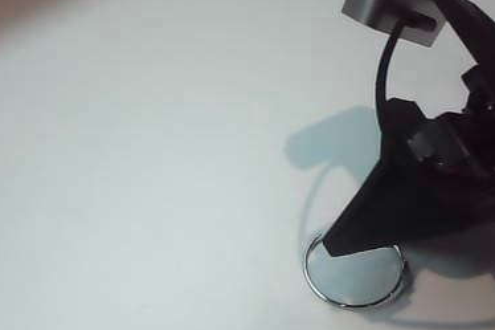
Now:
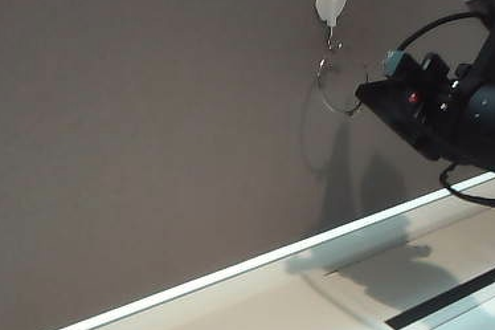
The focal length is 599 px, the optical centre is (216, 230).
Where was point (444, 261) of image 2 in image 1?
out of view
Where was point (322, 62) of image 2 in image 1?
out of view
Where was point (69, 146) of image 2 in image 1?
out of view
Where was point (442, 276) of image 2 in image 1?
out of view
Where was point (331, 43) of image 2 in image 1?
out of view
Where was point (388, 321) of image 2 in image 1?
out of view
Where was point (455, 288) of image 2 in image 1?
out of view
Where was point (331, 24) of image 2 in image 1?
out of view
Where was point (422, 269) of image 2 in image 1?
out of view
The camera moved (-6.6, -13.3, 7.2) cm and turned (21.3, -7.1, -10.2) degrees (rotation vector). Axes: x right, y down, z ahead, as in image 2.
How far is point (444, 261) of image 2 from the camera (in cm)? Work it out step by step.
Match in image 1: out of view, so can't triangulate
Estimated depth ≈ 61.3 cm
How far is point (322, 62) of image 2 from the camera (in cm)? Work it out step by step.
Match in image 1: out of view, so can't triangulate
Estimated depth ≈ 49.5 cm
